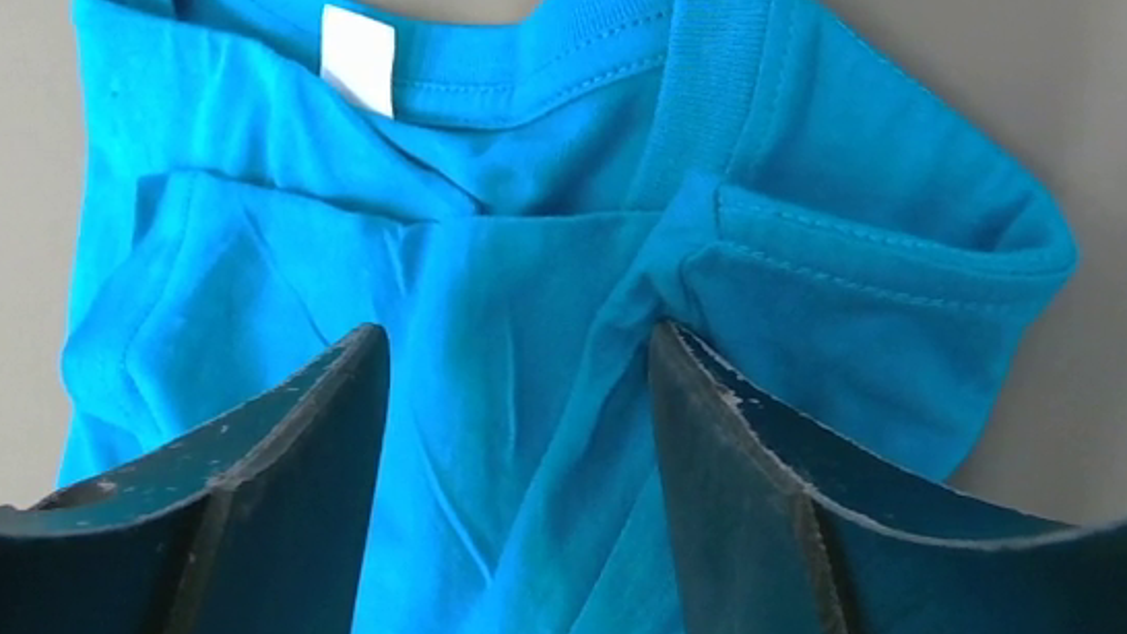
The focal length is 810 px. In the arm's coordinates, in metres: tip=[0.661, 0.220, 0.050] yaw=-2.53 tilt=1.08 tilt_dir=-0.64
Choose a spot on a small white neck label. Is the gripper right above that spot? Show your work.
Small white neck label: at (358, 48)
Where the gripper would land: (545, 339)
Gap right in the image ≈ -0.044 m
Gap up in the image ≈ 0.064 m
Image right, in the arm's axes = (cos(yaw), sin(yaw)) = (cos(-2.53), sin(-2.53)) = (-0.819, -0.574)
Image up, in the arm's axes = (-sin(yaw), cos(yaw)) = (0.574, -0.819)
Move = gap right × image right + gap up × image up = -0.044 × (-0.819, -0.574) + 0.064 × (0.574, -0.819) = (0.073, -0.027) m
New position = tip + move = (0.661, 0.220) + (0.073, -0.027) = (0.734, 0.193) m
Length of the move = √(0.073² + (-0.027)²) = 0.078 m
Lined up (within 0.02 m)? 0.078 ≥ 0.02, so no
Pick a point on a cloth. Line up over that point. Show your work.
Cloth: at (678, 145)
Where the gripper would land: (545, 339)
Gap right in the image ≈ 0.029 m
Gap up in the image ≈ 0.035 m
Image right, in the arm's axes = (cos(yaw), sin(yaw)) = (cos(-2.53), sin(-2.53)) = (-0.819, -0.574)
Image up, in the arm's axes = (-sin(yaw), cos(yaw)) = (0.574, -0.819)
Move = gap right × image right + gap up × image up = 0.029 × (-0.819, -0.574) + 0.035 × (0.574, -0.819) = (-0.004, -0.045) m
New position = tip + move = (0.661, 0.220) + (-0.004, -0.045) = (0.657, 0.175) m
Length of the move = √((-0.004)² + (-0.045)²) = 0.045 m
Lined up to begin with (within 0.02 m)? 0.045 ≥ 0.02, so no
